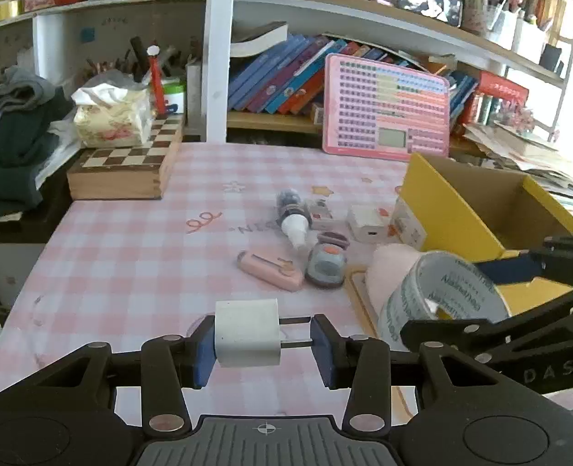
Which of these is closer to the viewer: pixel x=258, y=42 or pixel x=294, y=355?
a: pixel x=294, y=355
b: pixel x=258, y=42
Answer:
a: pixel x=294, y=355
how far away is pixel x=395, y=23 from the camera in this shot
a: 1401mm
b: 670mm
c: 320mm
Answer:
b: 670mm
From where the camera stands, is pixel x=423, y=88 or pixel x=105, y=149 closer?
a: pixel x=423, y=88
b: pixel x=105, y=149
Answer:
b: pixel x=105, y=149
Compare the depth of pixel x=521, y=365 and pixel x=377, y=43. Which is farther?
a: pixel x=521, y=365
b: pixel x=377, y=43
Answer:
b: pixel x=377, y=43
